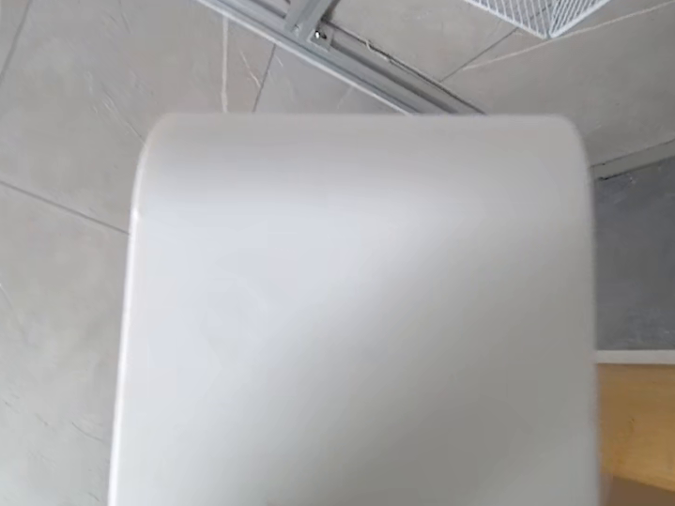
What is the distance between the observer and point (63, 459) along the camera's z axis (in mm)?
657

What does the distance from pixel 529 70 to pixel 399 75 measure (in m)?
0.162

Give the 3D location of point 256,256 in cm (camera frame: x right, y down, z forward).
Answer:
(-0.9, 0.1, 7.3)

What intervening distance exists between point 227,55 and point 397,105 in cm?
21.5

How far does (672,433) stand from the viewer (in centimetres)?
22.2

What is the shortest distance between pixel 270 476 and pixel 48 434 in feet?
2.217

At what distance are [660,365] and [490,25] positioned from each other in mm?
510

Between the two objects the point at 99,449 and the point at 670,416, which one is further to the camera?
the point at 99,449

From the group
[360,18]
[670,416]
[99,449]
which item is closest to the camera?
[670,416]

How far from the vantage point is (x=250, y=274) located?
7.3cm

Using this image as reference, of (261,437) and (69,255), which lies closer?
(261,437)

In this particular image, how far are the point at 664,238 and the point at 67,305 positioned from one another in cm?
64.1

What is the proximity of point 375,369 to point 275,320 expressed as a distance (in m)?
0.013

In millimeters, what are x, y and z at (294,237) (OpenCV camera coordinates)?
(-5, -1, 73)

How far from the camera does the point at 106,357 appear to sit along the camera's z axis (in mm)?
683

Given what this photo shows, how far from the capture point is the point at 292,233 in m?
0.073

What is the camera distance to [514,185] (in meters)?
0.072

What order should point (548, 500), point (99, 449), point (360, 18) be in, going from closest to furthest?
point (548, 500) < point (99, 449) < point (360, 18)

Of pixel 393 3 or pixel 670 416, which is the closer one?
pixel 670 416

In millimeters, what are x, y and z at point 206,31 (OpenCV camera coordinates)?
(-149, -231, 759)

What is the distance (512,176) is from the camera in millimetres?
73

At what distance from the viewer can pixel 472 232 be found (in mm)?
72

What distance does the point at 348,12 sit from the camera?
2.469ft
